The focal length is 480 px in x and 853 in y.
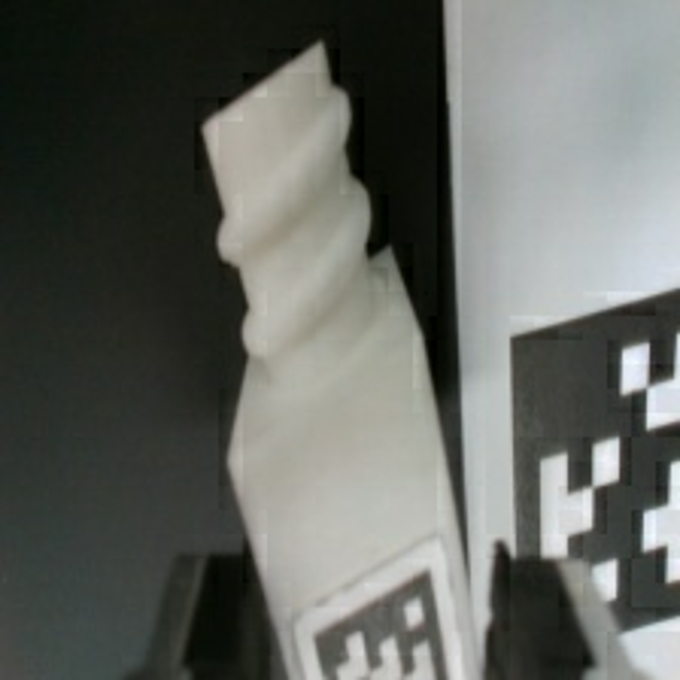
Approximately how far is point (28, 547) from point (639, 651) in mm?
145

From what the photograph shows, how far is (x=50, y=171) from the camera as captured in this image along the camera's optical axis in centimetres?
9.1

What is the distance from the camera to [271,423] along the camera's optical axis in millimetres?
76

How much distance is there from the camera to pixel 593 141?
96mm

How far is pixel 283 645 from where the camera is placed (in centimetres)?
7.8

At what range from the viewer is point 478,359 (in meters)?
0.103

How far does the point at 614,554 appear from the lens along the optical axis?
0.114 metres

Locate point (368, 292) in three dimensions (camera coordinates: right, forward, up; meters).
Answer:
(0.004, 0.080, 0.004)

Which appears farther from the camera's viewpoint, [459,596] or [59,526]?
[59,526]

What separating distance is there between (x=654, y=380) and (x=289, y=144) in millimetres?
87

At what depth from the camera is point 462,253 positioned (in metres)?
0.099

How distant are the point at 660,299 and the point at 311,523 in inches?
3.19

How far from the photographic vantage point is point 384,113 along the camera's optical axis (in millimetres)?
93

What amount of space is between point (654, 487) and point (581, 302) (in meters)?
0.033

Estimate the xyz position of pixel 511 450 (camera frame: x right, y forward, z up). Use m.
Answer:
(0.037, 0.108, -0.015)

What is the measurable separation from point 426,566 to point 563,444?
4.8 cm

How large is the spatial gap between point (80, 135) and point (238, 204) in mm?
39

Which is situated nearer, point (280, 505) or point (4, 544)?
point (280, 505)

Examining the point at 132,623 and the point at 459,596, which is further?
the point at 132,623

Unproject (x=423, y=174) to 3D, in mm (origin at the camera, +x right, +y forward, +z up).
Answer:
(16, 95, 18)

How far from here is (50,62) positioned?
0.087 metres
